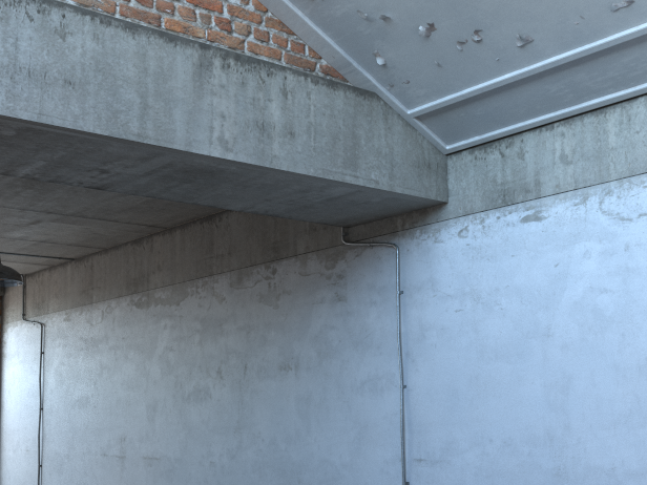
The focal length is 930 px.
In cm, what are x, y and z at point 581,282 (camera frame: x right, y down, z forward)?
(159, 25, 570)

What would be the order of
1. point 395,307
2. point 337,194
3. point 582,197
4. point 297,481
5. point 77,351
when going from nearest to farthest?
1. point 582,197
2. point 337,194
3. point 395,307
4. point 297,481
5. point 77,351

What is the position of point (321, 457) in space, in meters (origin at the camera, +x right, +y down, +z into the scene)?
(-0.01, 1.73, 7.42)

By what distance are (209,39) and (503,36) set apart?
1.74 meters

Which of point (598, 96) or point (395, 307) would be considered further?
point (395, 307)

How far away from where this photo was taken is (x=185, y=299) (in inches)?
365

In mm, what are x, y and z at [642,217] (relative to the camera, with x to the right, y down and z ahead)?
(1872, -145, 5426)

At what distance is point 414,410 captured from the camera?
6.68 m

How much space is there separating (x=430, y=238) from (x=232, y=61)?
2.03m

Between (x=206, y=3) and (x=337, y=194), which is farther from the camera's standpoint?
(x=337, y=194)

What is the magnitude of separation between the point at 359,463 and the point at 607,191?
2861 millimetres

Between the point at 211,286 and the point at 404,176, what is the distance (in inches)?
123

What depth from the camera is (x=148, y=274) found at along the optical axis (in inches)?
389

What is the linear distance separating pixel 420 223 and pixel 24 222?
4.36 m

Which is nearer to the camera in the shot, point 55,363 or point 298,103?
point 298,103

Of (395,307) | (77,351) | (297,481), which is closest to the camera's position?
(395,307)

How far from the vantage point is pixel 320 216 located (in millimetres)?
7036

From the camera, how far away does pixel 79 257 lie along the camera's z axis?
11222 mm

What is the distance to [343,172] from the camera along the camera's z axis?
604 cm

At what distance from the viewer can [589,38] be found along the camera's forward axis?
5.30 m

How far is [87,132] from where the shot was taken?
16.2 feet

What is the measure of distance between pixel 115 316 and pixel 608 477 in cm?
641

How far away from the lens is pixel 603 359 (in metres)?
5.52
